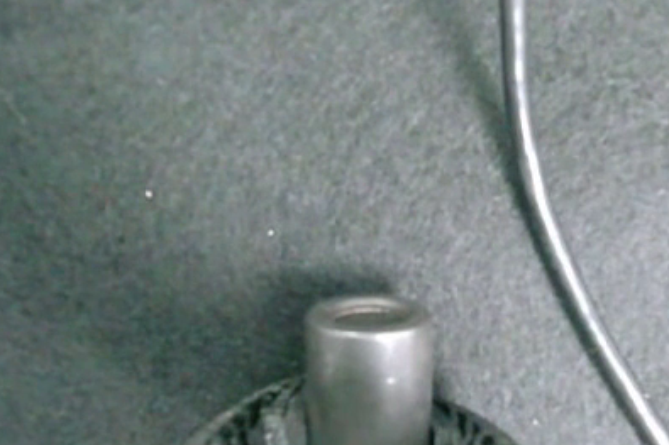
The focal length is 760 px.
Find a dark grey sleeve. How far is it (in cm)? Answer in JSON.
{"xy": [368, 395], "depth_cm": 10.8}
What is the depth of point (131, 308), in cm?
12.6
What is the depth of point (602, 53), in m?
0.121
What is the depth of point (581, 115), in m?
0.122
